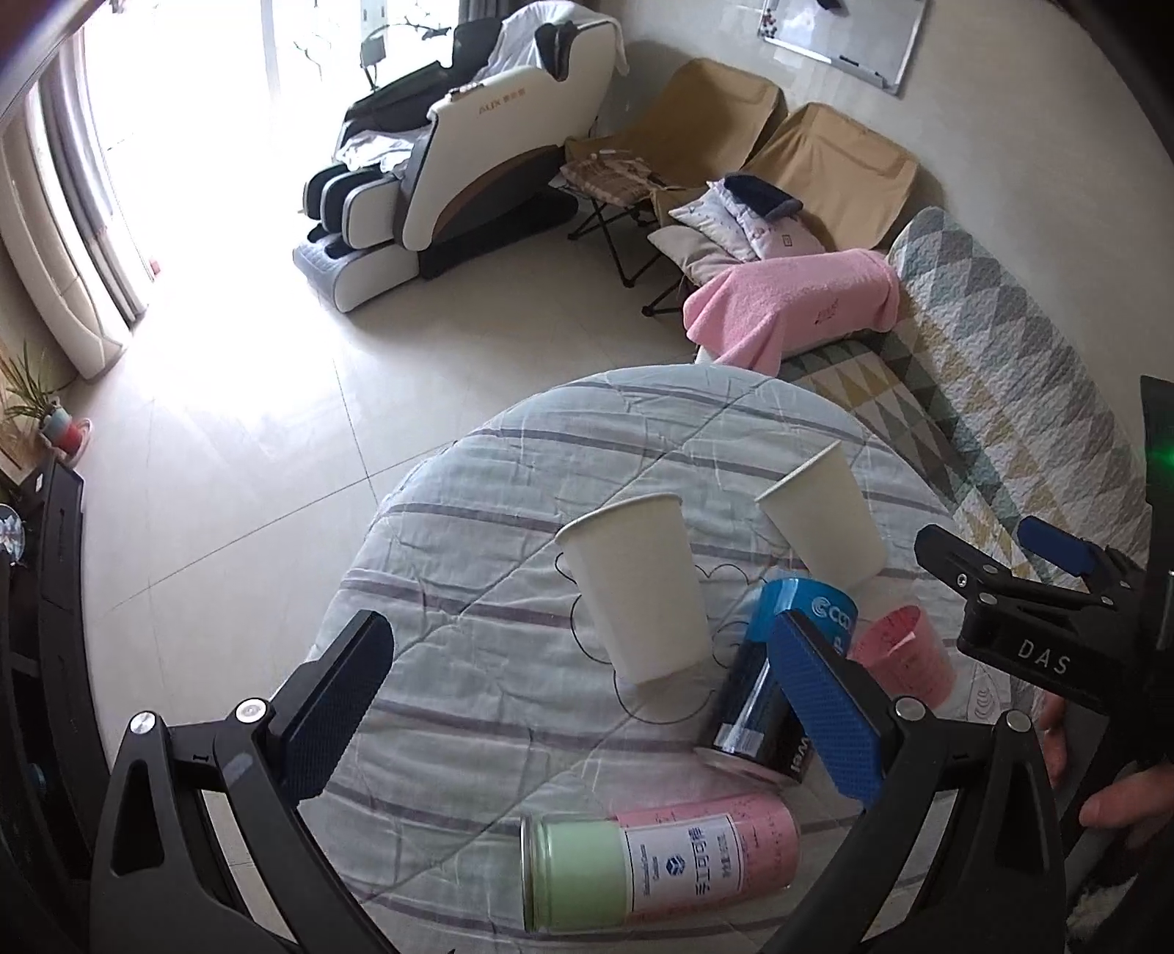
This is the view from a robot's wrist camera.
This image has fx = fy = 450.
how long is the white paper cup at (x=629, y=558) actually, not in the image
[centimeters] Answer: around 8.7 cm
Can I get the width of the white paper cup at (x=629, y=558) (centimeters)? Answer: around 5.9 cm
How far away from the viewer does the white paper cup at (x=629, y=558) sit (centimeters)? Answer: around 21.8 cm
